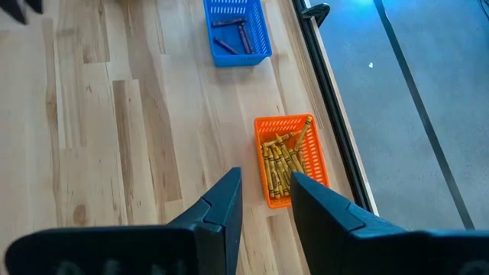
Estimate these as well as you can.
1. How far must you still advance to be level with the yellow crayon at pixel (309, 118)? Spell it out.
Thirteen inches
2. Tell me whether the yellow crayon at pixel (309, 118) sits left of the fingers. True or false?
False
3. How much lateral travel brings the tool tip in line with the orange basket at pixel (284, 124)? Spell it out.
Right by two inches
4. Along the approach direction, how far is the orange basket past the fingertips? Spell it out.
Thirteen inches
